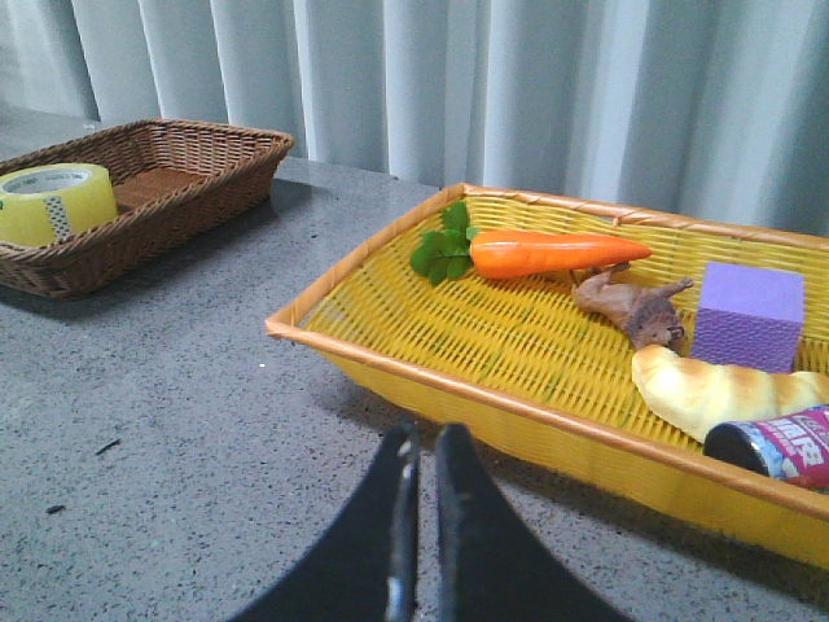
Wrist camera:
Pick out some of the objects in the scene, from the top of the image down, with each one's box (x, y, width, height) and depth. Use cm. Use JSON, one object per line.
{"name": "brown wicker basket", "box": [0, 119, 294, 179], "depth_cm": 75.4}
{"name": "yellow tape roll", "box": [0, 163, 118, 83], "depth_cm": 56.5}
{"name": "yellow tray", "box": [266, 184, 563, 385], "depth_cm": 43.1}
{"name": "orange carrot toy", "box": [411, 200, 241, 85], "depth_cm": 53.8}
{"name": "purple cube", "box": [692, 262, 112, 111], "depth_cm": 39.9}
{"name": "brown animal toy", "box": [573, 263, 120, 87], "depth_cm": 45.2}
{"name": "yellow croissant toy", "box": [632, 345, 197, 97], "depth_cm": 36.9}
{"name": "purple soda can", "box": [703, 404, 126, 85], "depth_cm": 30.5}

